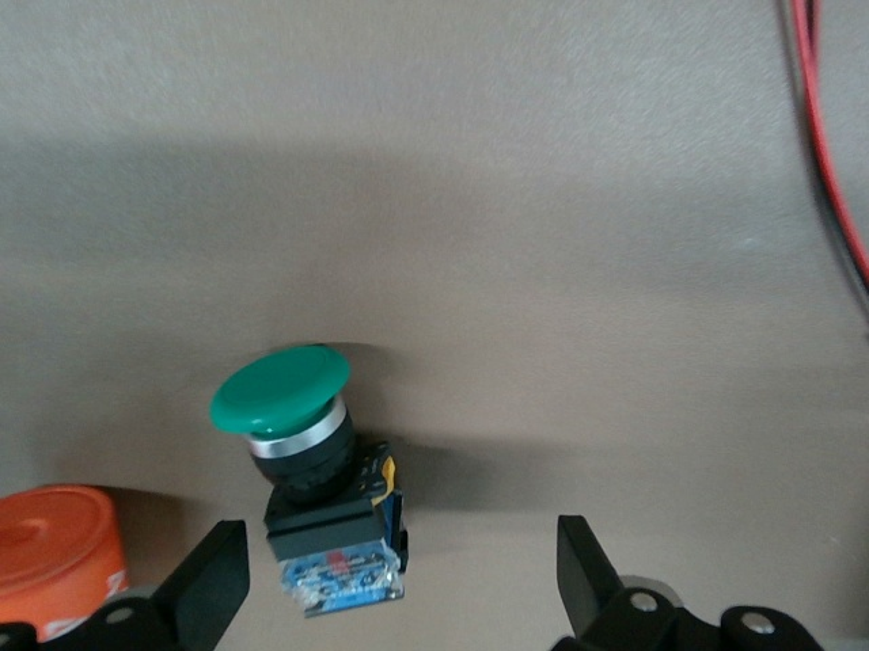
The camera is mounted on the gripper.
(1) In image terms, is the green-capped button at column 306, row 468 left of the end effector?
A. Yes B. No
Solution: A
